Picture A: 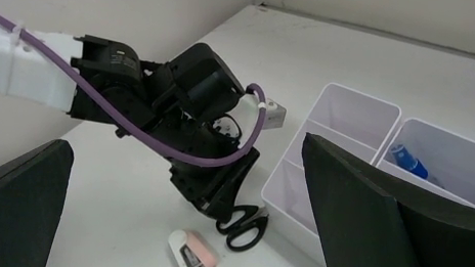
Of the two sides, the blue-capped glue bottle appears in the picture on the right.
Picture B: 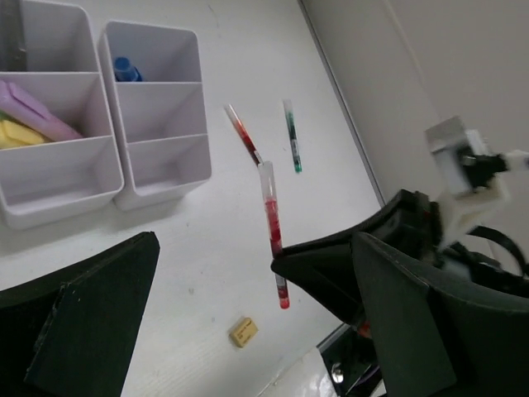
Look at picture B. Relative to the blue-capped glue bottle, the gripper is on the right.
